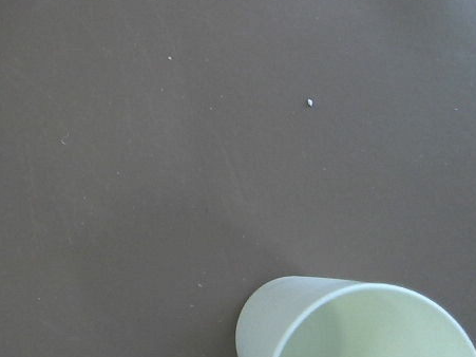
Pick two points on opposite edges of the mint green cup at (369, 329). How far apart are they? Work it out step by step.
Physical span ≈ 9.1 cm
Edge pixels: (236, 329), (461, 329)
Span in the image = 461 - 236 = 225 px
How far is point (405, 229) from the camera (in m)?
0.252
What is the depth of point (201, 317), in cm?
23.5
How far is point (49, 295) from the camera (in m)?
0.229
